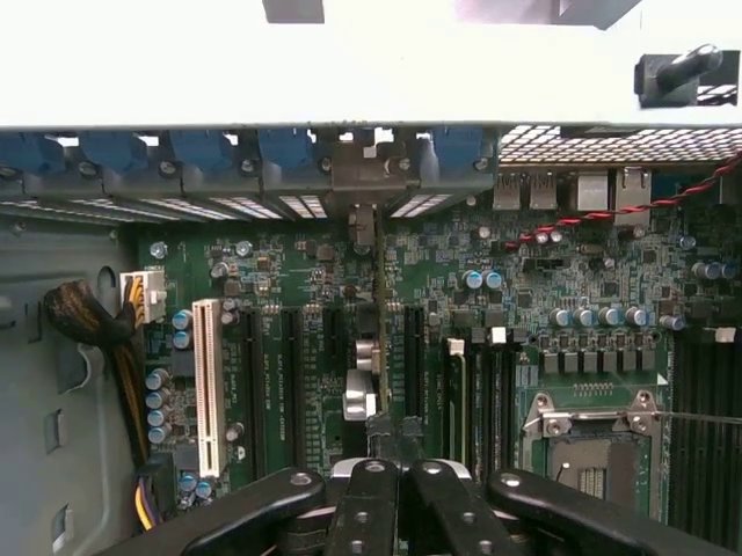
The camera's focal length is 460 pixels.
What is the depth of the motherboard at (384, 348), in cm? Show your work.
True span ≈ 27.5 cm
Edge pixels: (145, 344), (673, 355)
Span in pixels = √((673 − 145)² + (355 − 344)²) = 528 px
Distance = focal length × true span ÷ span in pixels = 460 × 27.5 ÷ 528 = 24.0 cm
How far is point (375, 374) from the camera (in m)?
0.180
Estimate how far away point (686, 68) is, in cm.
7.6
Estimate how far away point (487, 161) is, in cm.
12.1
